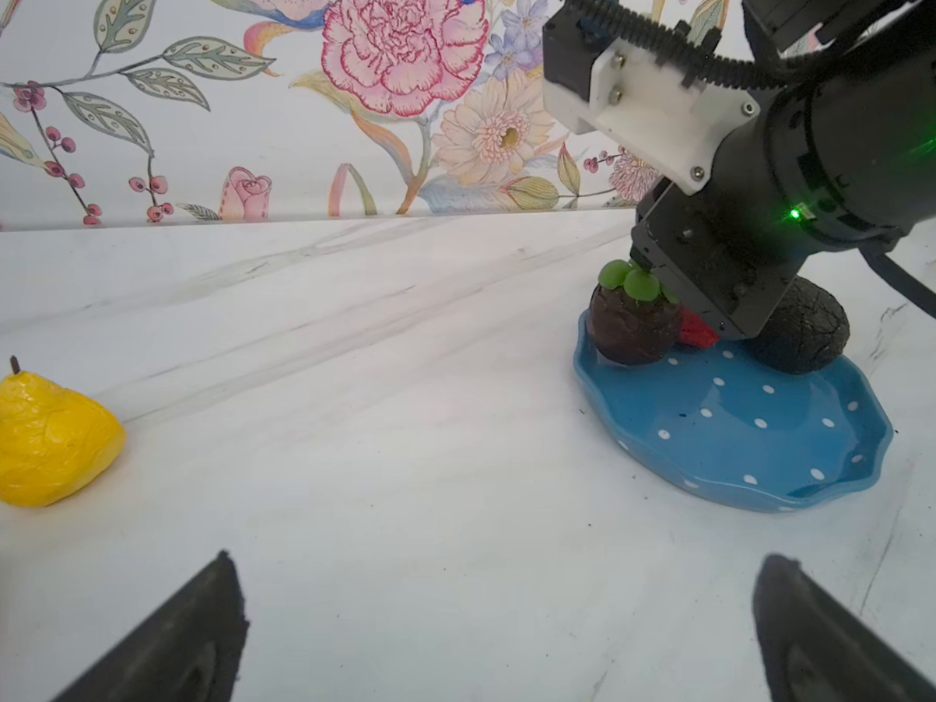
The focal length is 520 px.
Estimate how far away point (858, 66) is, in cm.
14.7
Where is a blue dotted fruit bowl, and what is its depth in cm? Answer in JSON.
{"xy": [759, 437], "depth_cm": 31.5}
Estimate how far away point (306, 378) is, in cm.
34.0
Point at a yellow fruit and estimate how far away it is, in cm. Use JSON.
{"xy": [49, 441], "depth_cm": 24.0}
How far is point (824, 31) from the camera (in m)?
0.139
